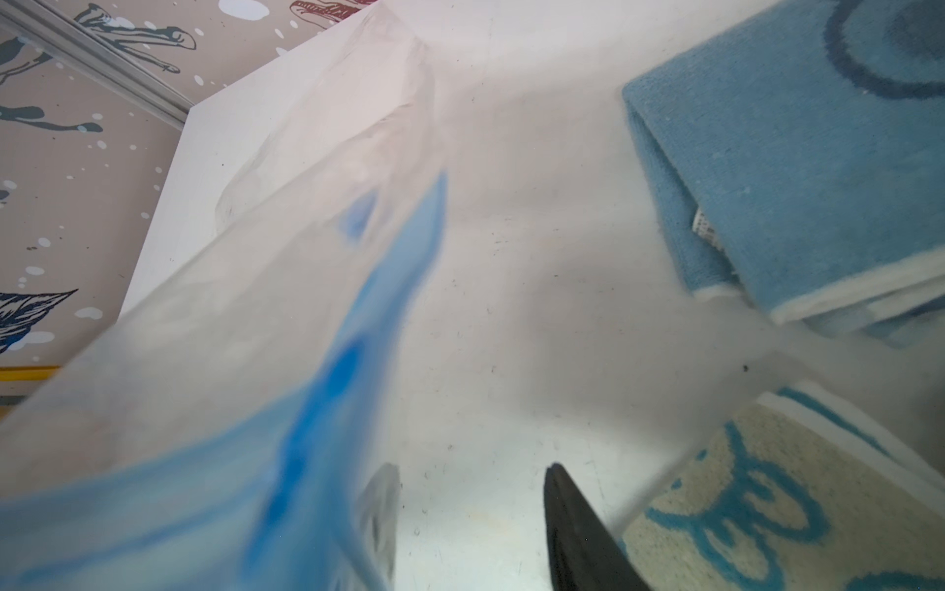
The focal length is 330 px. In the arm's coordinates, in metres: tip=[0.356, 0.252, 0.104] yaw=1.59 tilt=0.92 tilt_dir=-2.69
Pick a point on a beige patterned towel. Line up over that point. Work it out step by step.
Beige patterned towel: pixel (756, 510)
Where the gripper would land: (556, 454)
Gap right in the image ≈ 0.075 m
Gap up in the image ≈ -0.011 m
Image right, in the arm's axes = (cos(yaw), sin(yaw)) = (cos(1.59), sin(1.59)) = (-0.019, 1.000)
Image up, in the arm's axes = (-sin(yaw), cos(yaw)) = (-1.000, -0.019)
Move = gap right · image right + gap up · image up = 0.075 · (-0.019, 1.000) + (-0.011) · (-1.000, -0.019) = (0.010, 0.075) m
Goal = tip + move = (0.356, 0.252) + (0.010, 0.075) = (0.366, 0.327) m
Distance to move = √(0.010² + 0.075²) = 0.076 m
Lined up before moving (within 0.02 m)? 0.076 ≥ 0.02, so no
